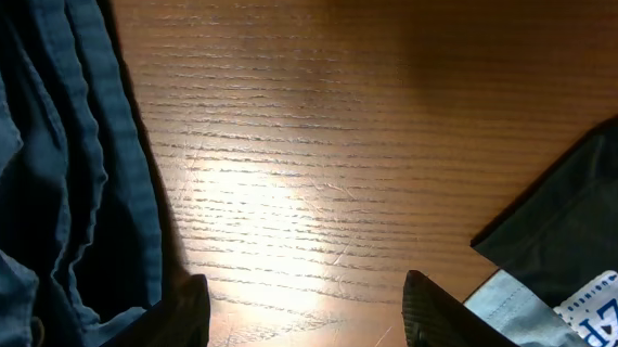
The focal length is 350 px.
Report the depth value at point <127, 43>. About 13.6 centimeters
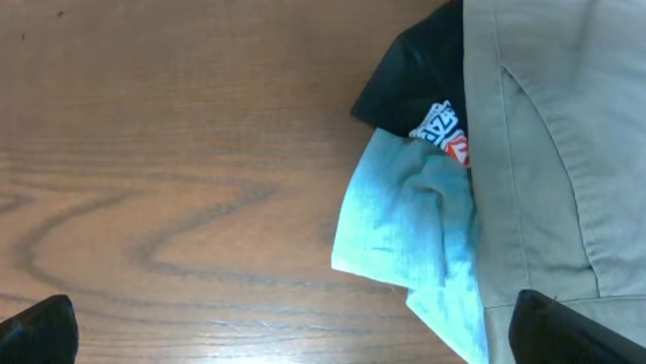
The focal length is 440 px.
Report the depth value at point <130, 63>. About 34.2 centimeters
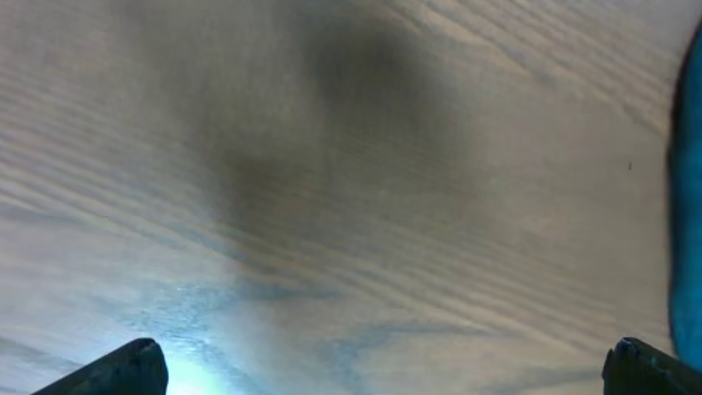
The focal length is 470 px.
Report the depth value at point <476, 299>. About 29.6 centimeters
